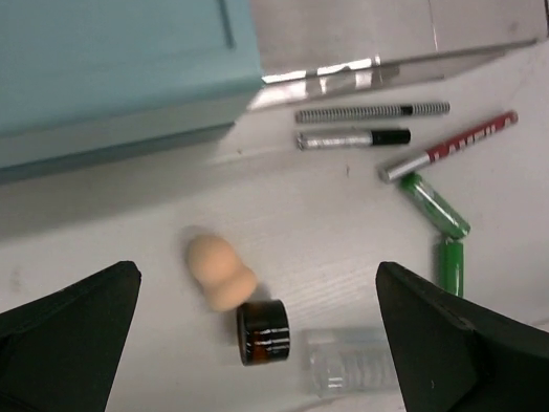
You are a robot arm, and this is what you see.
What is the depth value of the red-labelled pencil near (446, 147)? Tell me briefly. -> 0.336 metres or so.
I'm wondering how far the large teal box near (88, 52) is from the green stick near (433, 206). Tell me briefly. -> That's roughly 0.277 metres.
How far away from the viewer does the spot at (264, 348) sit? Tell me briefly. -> I'd say 0.278 metres.
